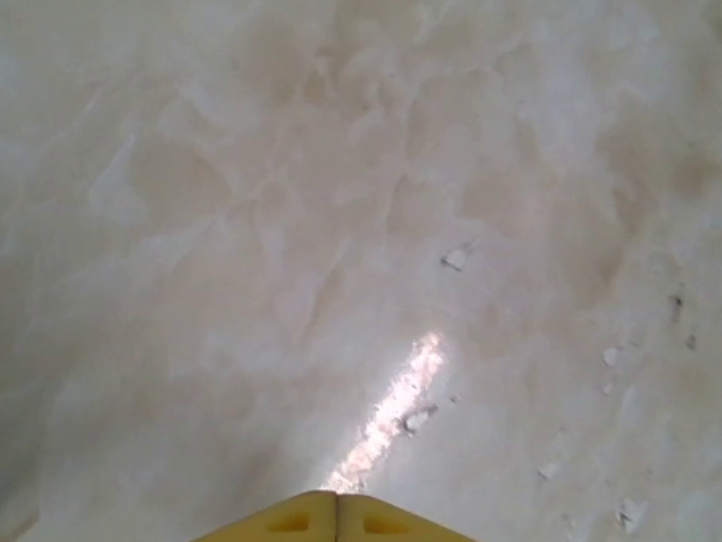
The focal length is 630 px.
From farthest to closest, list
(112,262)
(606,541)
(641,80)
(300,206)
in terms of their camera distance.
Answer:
(641,80)
(606,541)
(300,206)
(112,262)

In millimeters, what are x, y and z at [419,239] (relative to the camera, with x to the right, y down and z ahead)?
(18, -9, 193)

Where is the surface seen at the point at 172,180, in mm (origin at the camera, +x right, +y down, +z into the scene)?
(-49, -23, 161)

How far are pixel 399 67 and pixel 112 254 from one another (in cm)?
10.2

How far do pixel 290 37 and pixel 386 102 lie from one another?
0.034 metres

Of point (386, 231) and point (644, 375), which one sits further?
point (644, 375)

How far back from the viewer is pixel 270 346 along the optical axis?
0.169 m

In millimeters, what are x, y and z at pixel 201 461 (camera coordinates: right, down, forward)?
(-41, 49, 158)

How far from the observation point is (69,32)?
0.501 ft

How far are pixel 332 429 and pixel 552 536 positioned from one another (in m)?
0.090

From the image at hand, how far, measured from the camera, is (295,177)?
17.7 centimetres

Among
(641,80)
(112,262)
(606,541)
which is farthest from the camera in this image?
(641,80)

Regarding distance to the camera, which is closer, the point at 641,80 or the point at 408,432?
the point at 408,432

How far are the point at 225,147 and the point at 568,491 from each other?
158 mm

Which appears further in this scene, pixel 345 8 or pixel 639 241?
pixel 639 241

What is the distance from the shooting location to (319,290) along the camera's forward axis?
177 mm

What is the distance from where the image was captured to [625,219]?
0.234 m

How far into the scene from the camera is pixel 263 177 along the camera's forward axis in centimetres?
17.2

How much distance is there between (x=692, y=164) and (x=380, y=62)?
141 mm

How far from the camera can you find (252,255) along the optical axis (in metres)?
0.169

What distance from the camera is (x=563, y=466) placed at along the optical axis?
0.212 m

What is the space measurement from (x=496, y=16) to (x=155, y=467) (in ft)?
0.578

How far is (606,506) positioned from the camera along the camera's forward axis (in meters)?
0.220
